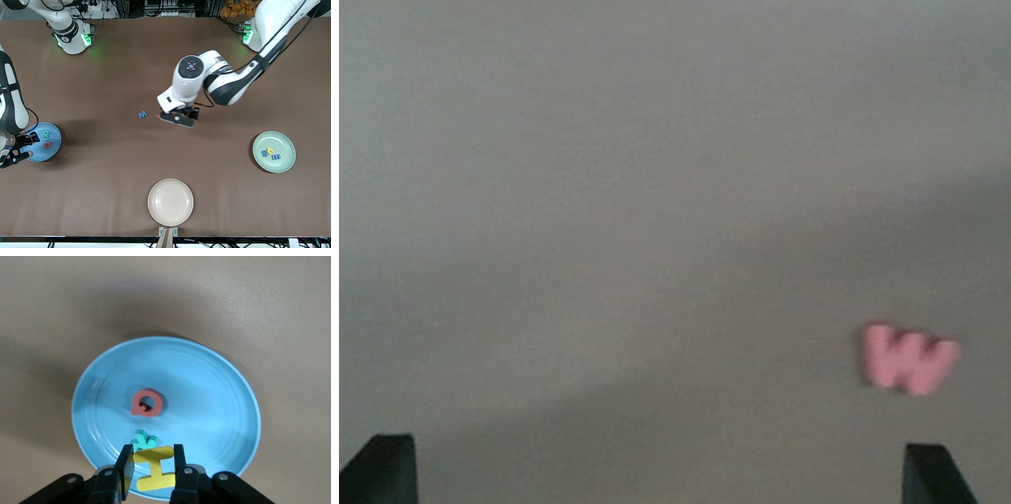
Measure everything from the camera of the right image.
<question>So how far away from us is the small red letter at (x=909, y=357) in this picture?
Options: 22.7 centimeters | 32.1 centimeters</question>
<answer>32.1 centimeters</answer>
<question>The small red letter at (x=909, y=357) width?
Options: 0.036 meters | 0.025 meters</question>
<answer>0.036 meters</answer>
